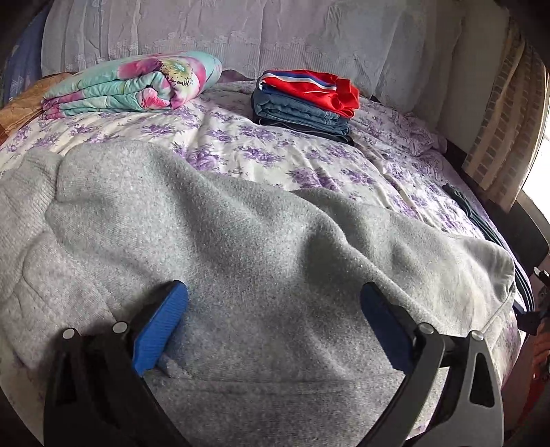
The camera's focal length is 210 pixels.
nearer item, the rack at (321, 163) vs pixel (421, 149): No rack in this image
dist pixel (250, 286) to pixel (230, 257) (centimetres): 1.8
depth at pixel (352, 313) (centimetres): 10.4
